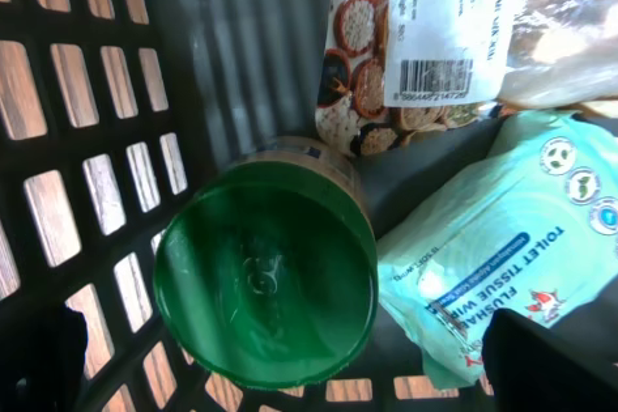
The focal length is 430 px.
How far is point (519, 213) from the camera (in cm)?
15.8
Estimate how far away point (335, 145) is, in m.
0.180
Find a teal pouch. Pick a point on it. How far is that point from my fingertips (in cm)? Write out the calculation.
Where the fingertips would meet: at (274, 328), depth ≈ 9.5 cm
Teal pouch: at (516, 242), depth ≈ 15.9 cm
Ahead = object depth − fingertip depth = 15.9 − 9.5 = 6.4 cm
Right of the fingertips ≈ 9.0 cm
Down from the fingertips ≈ -0.9 cm
Total distance = √(ahead² + right² + down²) = √(6.4² + 9.0² + (-0.9)²) = 11.1 cm
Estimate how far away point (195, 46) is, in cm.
18.9
